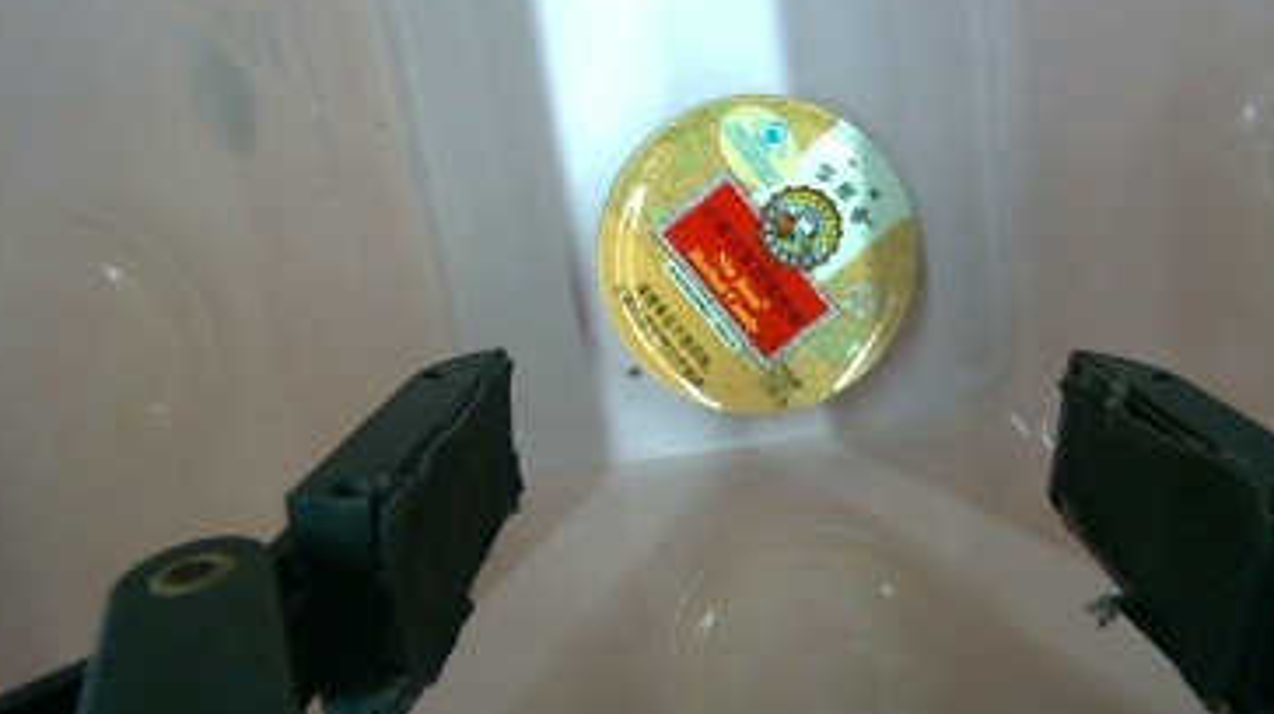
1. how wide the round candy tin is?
~68 millimeters
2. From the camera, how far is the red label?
~166 millimeters
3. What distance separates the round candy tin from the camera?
~162 millimeters
